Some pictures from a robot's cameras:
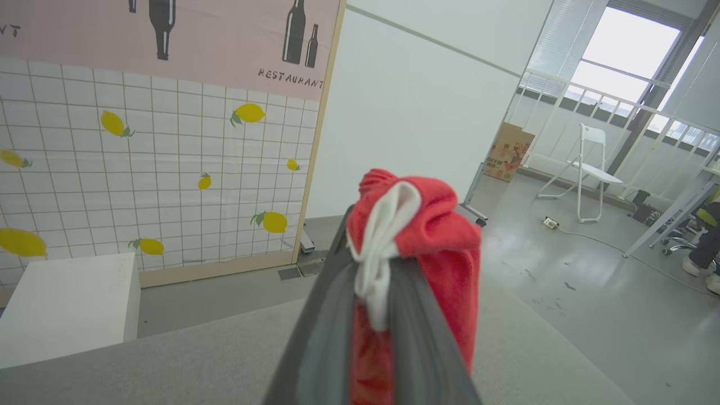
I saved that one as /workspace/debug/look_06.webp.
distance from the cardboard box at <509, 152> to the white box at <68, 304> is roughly 323 centimeters
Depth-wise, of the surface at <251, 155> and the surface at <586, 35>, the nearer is the surface at <251, 155>.
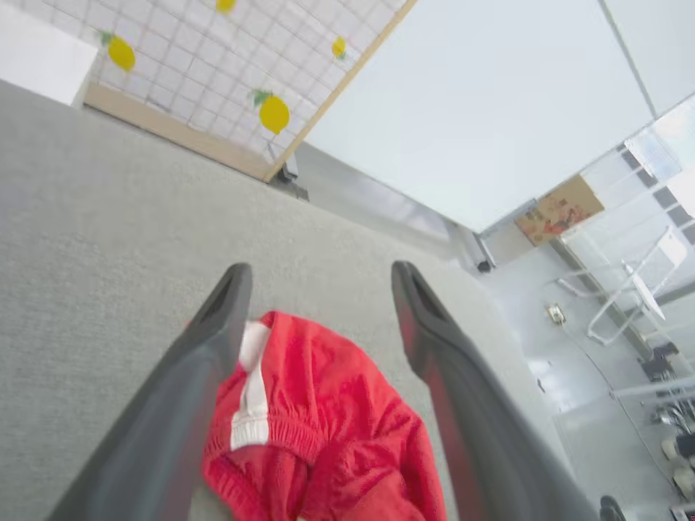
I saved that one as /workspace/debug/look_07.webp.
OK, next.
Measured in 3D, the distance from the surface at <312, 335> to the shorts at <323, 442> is 7 centimeters.
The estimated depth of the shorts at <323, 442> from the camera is 22 centimeters.
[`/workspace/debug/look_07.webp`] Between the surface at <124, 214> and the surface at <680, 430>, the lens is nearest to the surface at <124, 214>.
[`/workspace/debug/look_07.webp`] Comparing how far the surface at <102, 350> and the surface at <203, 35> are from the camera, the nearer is the surface at <102, 350>.
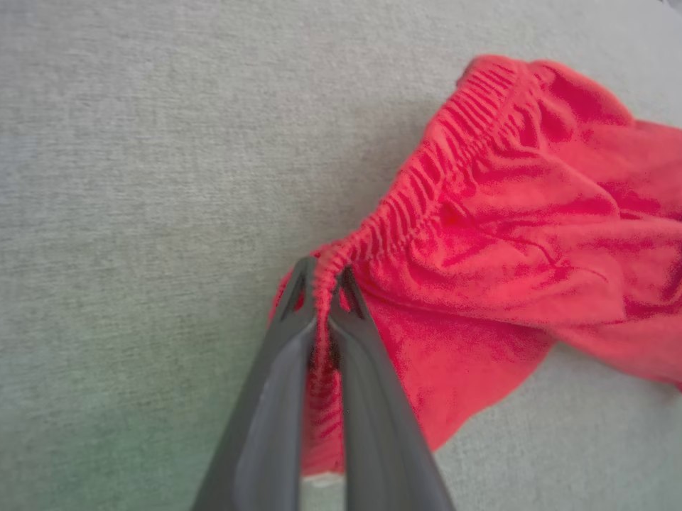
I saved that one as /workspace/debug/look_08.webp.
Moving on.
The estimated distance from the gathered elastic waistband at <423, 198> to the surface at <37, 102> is 14 centimeters.
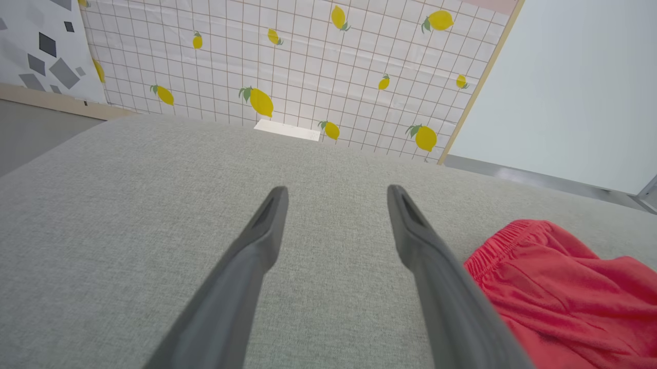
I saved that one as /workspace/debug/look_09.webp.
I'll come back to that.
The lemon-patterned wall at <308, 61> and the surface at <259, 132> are 48 centimeters apart.
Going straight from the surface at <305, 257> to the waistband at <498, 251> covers 16 centimeters.
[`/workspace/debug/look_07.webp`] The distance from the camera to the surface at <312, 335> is 26 centimeters.
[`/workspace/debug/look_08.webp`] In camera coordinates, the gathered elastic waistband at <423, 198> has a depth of 14 centimeters.
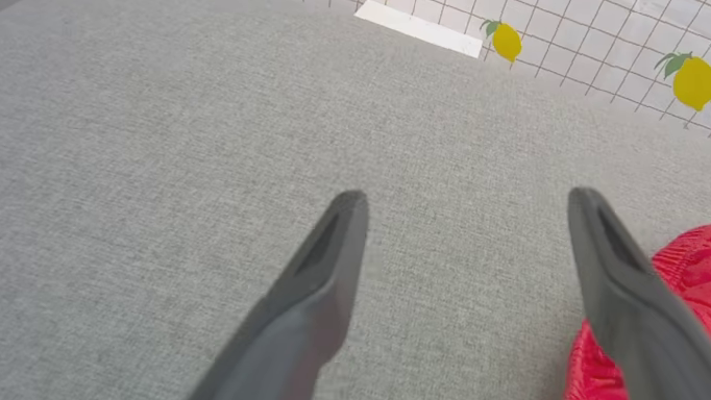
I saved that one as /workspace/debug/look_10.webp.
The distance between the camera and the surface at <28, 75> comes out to 29 centimeters.
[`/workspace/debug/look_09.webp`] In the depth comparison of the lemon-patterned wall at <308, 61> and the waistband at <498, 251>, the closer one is the waistband.
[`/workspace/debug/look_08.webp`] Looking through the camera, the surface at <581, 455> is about 18 centimeters away.
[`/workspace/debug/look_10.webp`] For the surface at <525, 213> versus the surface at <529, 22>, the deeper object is the surface at <529, 22>.
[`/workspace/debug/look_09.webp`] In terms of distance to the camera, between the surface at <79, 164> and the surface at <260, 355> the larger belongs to the surface at <79, 164>.
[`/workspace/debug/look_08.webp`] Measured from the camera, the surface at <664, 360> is 18 centimeters away.
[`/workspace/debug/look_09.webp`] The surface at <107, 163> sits 26 centimeters from the camera.
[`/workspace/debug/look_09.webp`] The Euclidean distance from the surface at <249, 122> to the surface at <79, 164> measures 68 centimeters.
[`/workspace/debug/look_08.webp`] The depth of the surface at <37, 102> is 10 centimeters.
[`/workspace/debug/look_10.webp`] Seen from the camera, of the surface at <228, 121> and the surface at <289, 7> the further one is the surface at <289, 7>.
